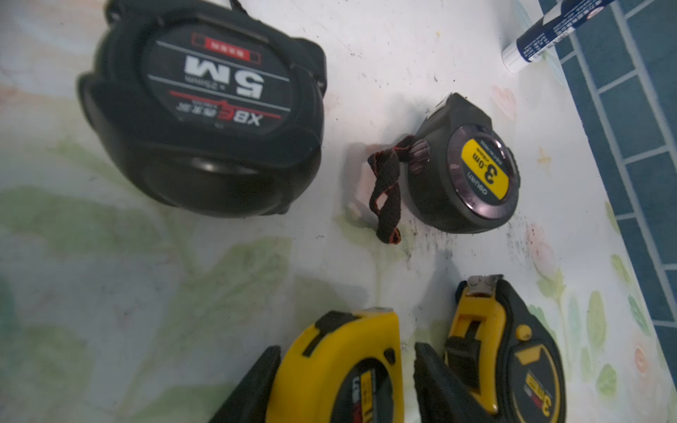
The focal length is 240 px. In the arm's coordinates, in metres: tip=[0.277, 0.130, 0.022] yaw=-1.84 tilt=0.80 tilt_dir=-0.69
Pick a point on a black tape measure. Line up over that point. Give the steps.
Black tape measure: pixel (201, 93)
Going straight down, the gripper lands at: (343, 355)
Error right in the picture ≈ -0.056 m
Error up in the picture ≈ 0.075 m
Picture right, in the arm's axes = (cos(yaw), sin(yaw)) = (cos(-1.84), sin(-1.84)) = (-0.266, -0.964)
Picture up, in the arm's axes = (-sin(yaw), cos(yaw)) = (0.964, -0.266)
Move = error right × picture right + error up × picture up = -0.056 × (-0.266, -0.964) + 0.075 × (0.964, -0.266) = (0.087, 0.034) m
Target = tip + move = (0.277, 0.130) + (0.087, 0.034) = (0.364, 0.164) m
Distance to move = √(0.087² + 0.034²) = 0.093 m
Already lined up (within 0.02 m)? 0.093 ≥ 0.02, so no
